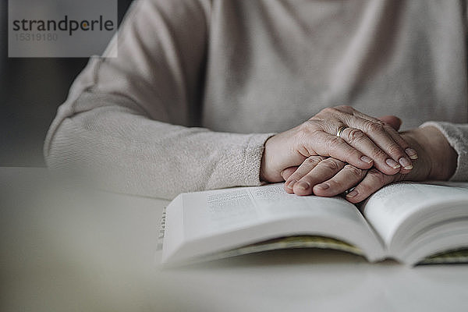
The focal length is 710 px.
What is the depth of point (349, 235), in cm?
58.8
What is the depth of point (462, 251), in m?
0.601
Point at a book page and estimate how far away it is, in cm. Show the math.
Pixel: (257, 208)
Edge pixels: (185, 211), (353, 205)
Size in pixels = √((353 - 185)² + (211 - 205)²) = 168 px
Real size ≈ 14.9 cm
Distance = focal length · real size / size in pixels = 710 · 14.9 / 168 = 63.0 cm
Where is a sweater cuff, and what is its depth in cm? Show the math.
Pixel: (254, 158)
Edge pixels: (249, 186), (259, 134)
Size in pixels = √((259 - 249)² + (186 - 134)²) = 53 px
Real size ≈ 5.6 cm
Distance = focal length · real size / size in pixels = 710 · 5.6 / 53 = 75.0 cm
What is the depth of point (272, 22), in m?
1.048
